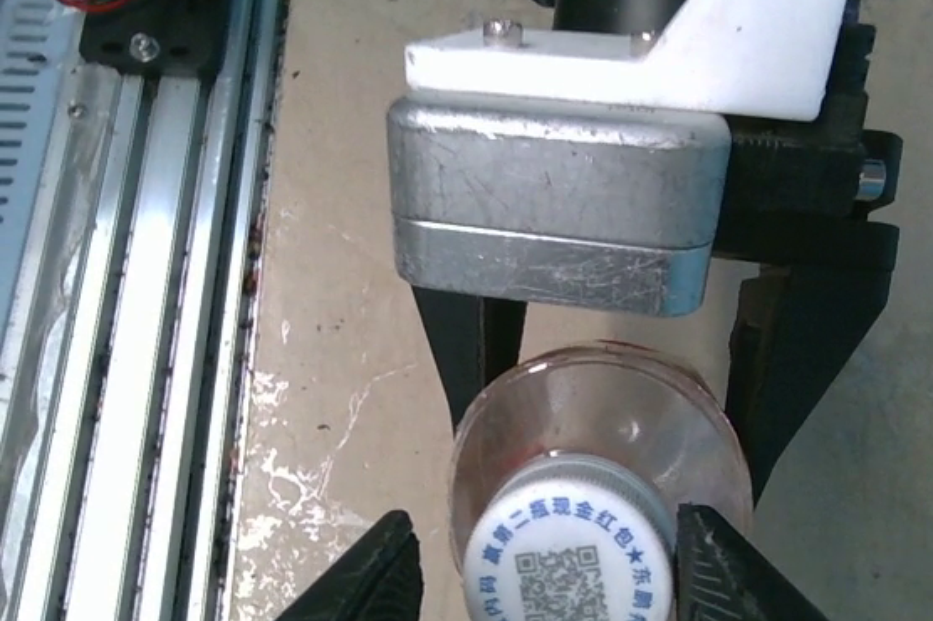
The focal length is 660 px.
Question: To widen the gap between the metal rail near (x=99, y=336) and the white bottle cap near (x=571, y=591) by moving only the metal rail near (x=99, y=336), should it be shoved left or right in the image?
A. left
B. right
Answer: A

Question: If the photo is rotated 180 degrees, on which side of the metal rail near (x=99, y=336) does the white bottle cap near (x=571, y=591) appear, right or left?
A. left
B. right
Answer: A

Question: Suppose you list the objects from nearest to farthest relative to the camera. Is the metal rail near (x=99, y=336) listed earlier than the white bottle cap near (x=571, y=591)?
A. no
B. yes
Answer: A

Question: Ranked by vertical place in the image, with rank 1 nearest the top edge, which of the white bottle cap near (x=571, y=591) or the metal rail near (x=99, y=336) has the higher-numbered rank?
A. the white bottle cap
B. the metal rail
Answer: A

